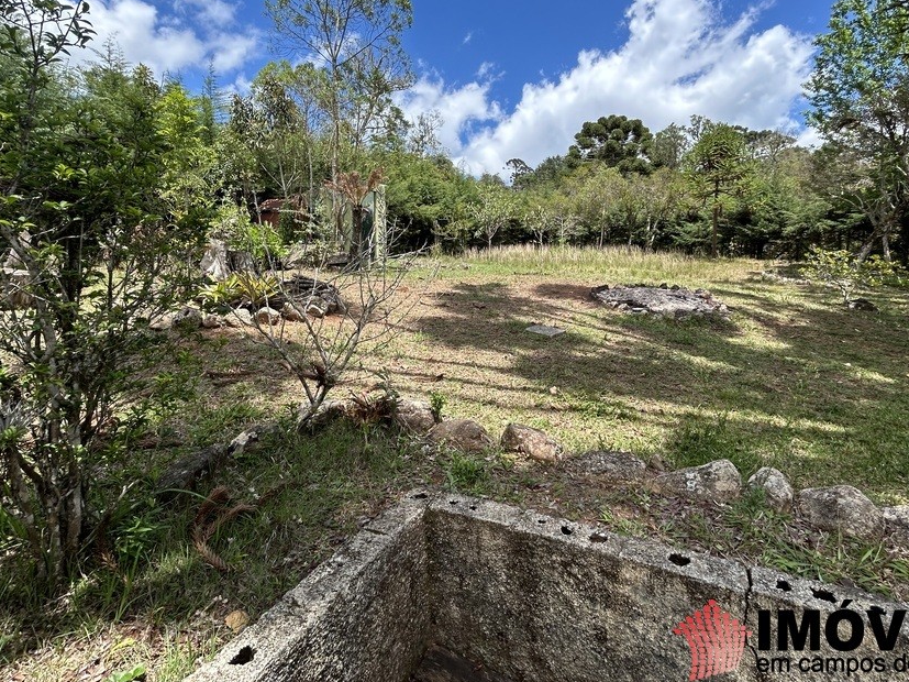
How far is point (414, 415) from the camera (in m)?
2.861
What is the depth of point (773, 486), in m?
2.061
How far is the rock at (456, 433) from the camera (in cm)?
269.7
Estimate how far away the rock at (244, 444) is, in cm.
245.2
